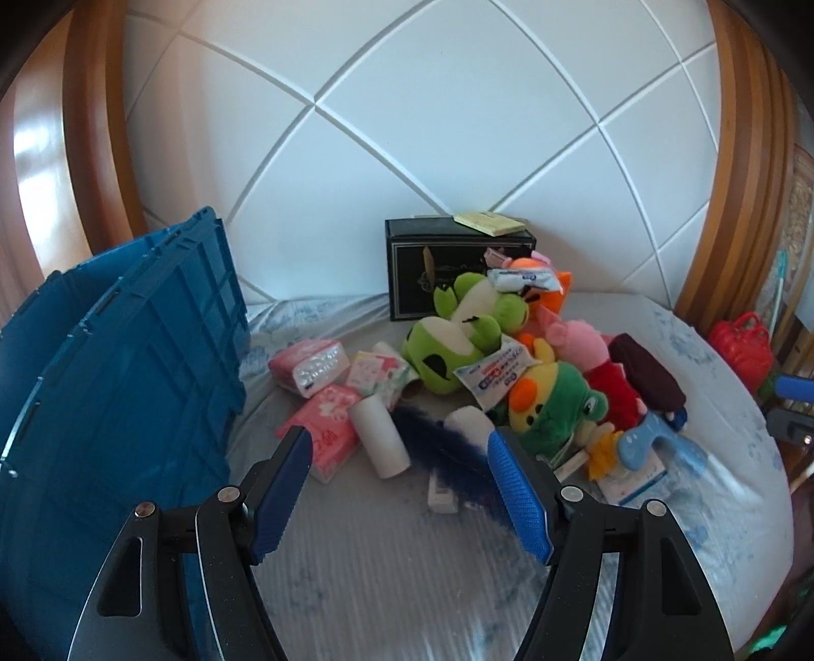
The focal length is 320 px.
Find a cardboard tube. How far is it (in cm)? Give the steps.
Location: (371, 421)
Edge pixels: (363, 445), (396, 429)
Size in pixels = √((396 - 363)² + (445 - 429)²) = 37 px
True size ≈ 4.6 cm
Depth = focal length · true size / size in pixels = 320 · 4.6 / 37 = 39.8 cm
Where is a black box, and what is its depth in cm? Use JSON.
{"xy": [456, 248], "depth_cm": 53.9}
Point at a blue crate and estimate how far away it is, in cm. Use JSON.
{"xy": [148, 446], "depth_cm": 17.5}
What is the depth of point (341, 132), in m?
0.50
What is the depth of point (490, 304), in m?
0.45
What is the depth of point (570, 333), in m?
0.41
